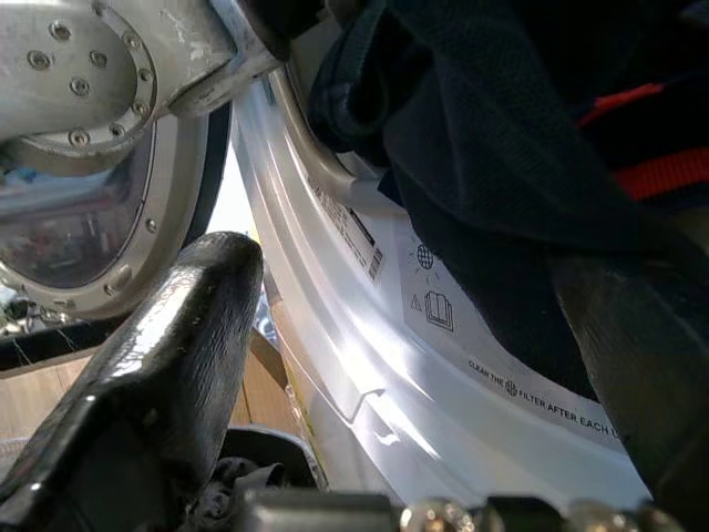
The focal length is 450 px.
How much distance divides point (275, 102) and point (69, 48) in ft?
0.416

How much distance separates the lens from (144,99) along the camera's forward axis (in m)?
0.173

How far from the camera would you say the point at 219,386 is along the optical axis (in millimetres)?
71

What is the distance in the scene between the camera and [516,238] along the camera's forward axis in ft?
0.299

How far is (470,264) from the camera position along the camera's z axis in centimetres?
10.5

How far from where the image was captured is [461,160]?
0.084 metres

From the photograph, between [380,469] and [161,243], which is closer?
[380,469]

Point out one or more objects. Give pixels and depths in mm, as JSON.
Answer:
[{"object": "sticker", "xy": [542, 399], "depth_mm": 142}]

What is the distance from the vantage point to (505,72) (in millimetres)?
71

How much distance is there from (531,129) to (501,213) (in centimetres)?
1.7

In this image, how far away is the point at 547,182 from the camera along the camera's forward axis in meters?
0.074

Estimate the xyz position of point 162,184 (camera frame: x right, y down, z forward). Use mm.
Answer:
(-123, -48, 284)

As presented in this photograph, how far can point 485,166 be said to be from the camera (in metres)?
0.080

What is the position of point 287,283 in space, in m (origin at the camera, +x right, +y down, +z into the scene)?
(-0.043, 0.015, 0.283)

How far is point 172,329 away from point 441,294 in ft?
0.423

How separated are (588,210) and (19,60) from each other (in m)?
0.179

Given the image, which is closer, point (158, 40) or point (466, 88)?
point (466, 88)

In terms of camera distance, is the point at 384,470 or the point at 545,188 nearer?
the point at 545,188
